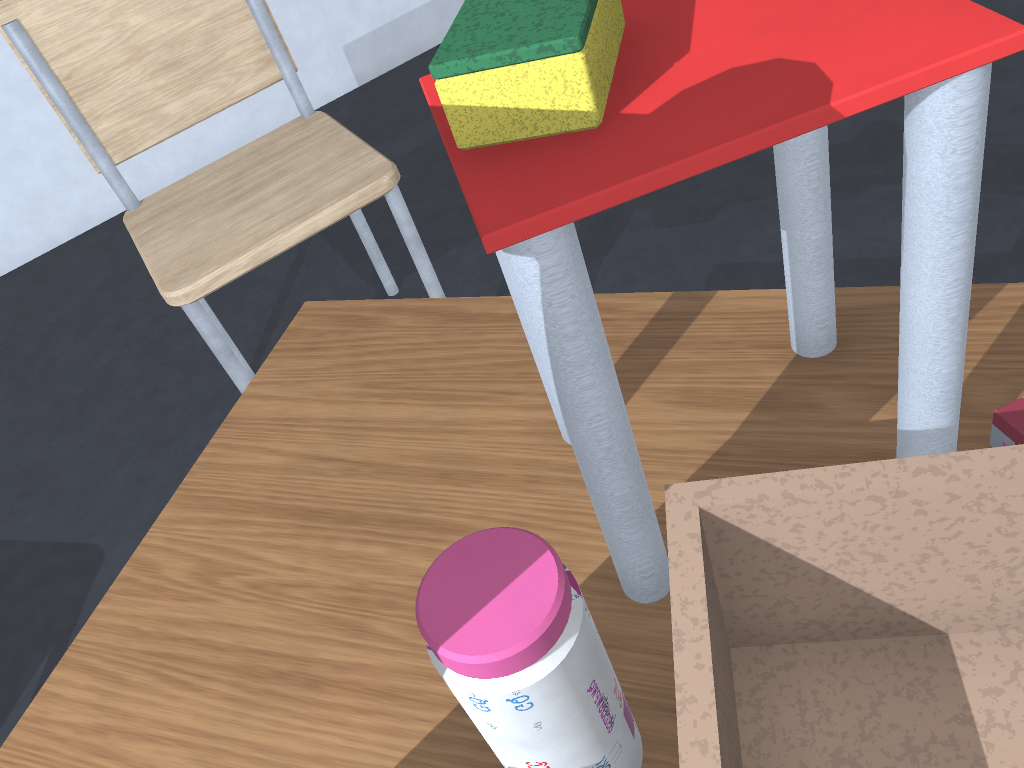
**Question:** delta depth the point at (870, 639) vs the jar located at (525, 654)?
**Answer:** 11.6 centimetres

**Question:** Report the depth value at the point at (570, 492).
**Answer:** 53.9 centimetres

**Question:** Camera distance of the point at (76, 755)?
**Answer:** 50.4 centimetres

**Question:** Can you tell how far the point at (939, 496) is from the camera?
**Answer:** 34.1 centimetres

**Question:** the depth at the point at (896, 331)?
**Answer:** 55.8 centimetres

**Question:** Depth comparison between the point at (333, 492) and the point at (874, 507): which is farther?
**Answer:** the point at (333, 492)

